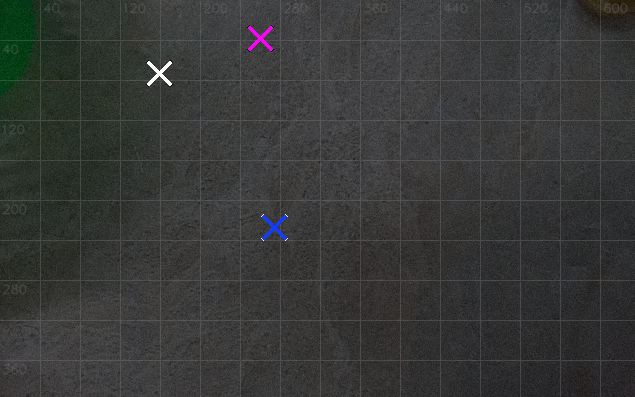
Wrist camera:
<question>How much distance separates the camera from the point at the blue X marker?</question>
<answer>23.7 cm</answer>
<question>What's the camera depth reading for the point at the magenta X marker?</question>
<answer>23.8 cm</answer>
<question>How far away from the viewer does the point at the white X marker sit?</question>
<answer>23.3 cm</answer>
